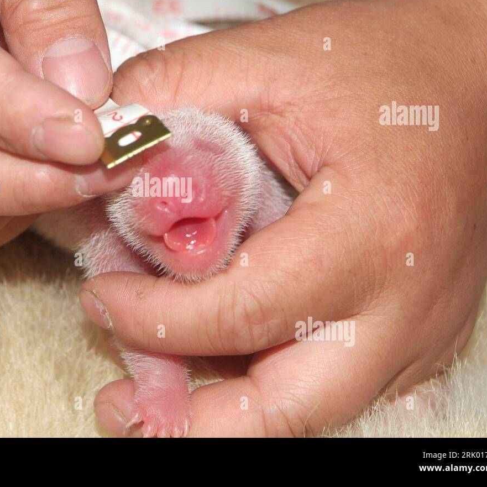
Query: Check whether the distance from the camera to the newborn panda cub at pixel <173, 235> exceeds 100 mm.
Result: yes
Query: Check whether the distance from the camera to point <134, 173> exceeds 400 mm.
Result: no
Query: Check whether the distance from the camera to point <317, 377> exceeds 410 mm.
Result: no
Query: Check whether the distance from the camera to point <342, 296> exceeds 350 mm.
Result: no
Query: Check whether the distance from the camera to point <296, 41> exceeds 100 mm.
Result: yes
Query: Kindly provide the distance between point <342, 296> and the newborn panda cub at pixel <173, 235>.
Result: Roughly 3.8 cm.
